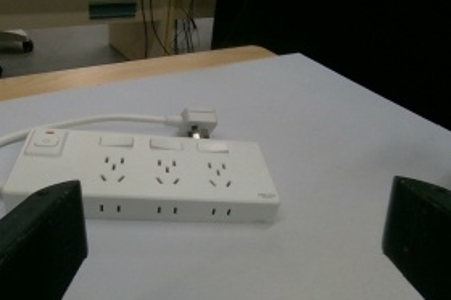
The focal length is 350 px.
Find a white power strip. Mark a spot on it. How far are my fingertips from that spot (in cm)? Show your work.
Where the fingertips would meet: pixel (230, 194), depth ~ 11.2 cm
White power strip: pixel (152, 178), depth ~ 28.3 cm
Forward = object depth - fingertip depth = 28.3 - 11.2 = 17.1 cm
Right of the fingertips ~ -4.7 cm
Down from the fingertips ~ -0.3 cm
Straight-line distance = sqrt(forward**2 + right**2 + down**2) = sqrt(17.1**2 + (-4.7)**2 + (-0.3)**2) = 17.7 cm
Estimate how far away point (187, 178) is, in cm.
29.0
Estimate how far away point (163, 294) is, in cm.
23.1
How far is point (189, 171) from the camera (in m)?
0.296
